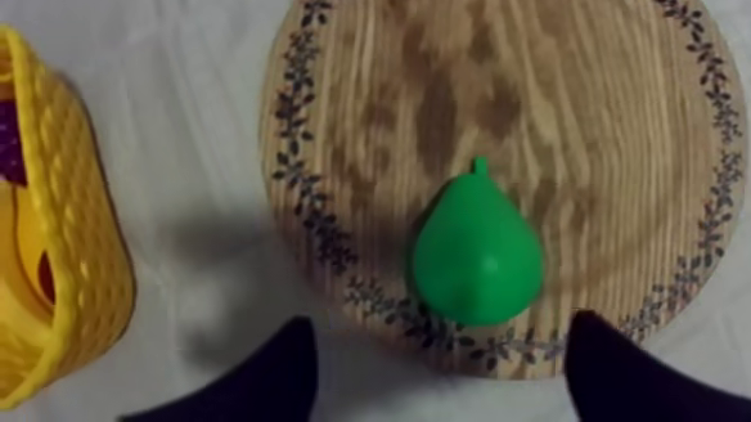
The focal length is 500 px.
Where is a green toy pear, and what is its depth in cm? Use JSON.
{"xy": [479, 250], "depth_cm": 24.6}
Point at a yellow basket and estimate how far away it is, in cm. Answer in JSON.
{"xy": [55, 341], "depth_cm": 17.5}
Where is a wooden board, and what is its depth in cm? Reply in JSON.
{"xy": [526, 52], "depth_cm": 31.0}
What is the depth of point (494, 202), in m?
0.270
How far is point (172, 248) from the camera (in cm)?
30.4
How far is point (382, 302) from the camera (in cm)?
29.5
